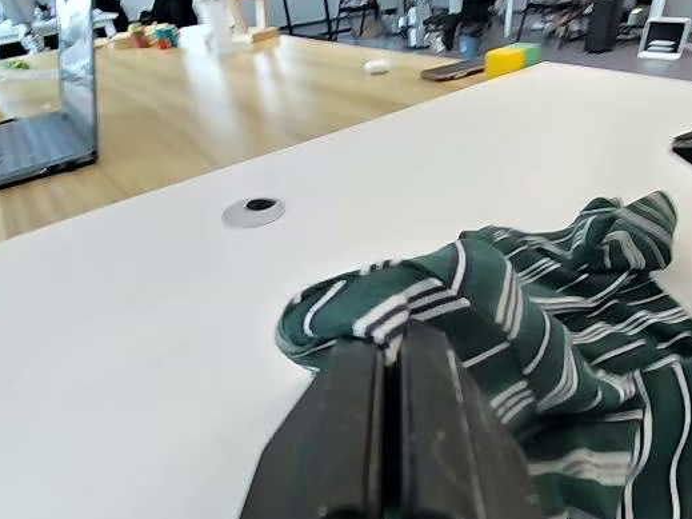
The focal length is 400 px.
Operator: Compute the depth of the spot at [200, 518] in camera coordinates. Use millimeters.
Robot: 171 millimetres
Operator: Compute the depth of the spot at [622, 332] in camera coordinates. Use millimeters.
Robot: 209 millimetres
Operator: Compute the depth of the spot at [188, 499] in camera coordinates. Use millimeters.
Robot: 178 millimetres
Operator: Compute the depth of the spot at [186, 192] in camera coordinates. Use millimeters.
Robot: 413 millimetres
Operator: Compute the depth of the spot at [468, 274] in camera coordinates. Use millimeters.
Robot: 106 millimetres
